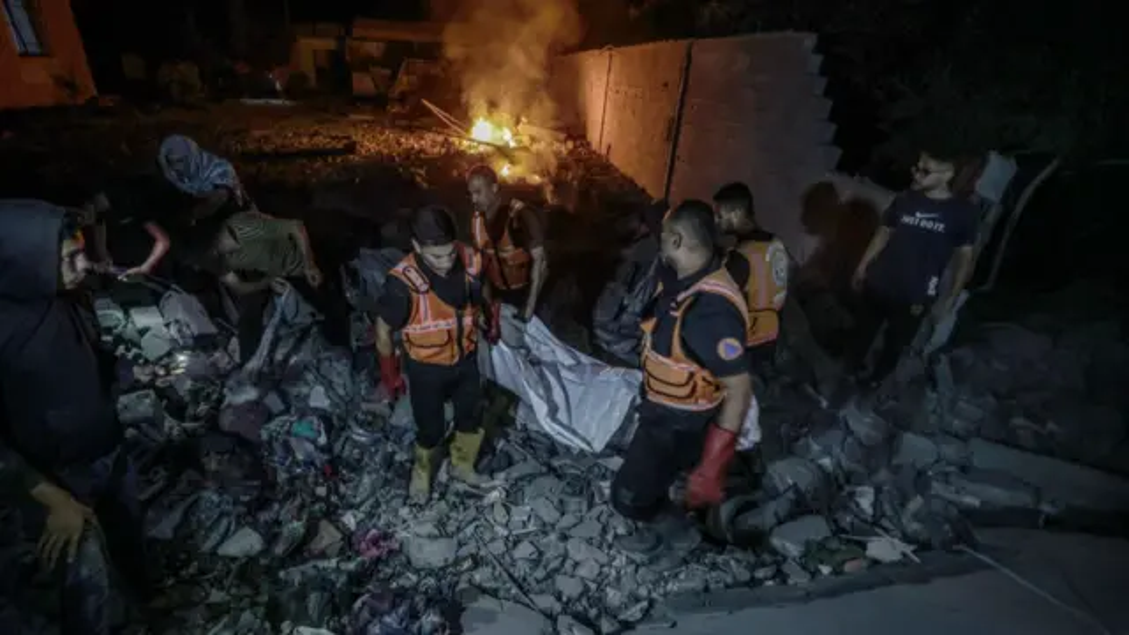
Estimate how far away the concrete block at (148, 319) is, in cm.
500.0
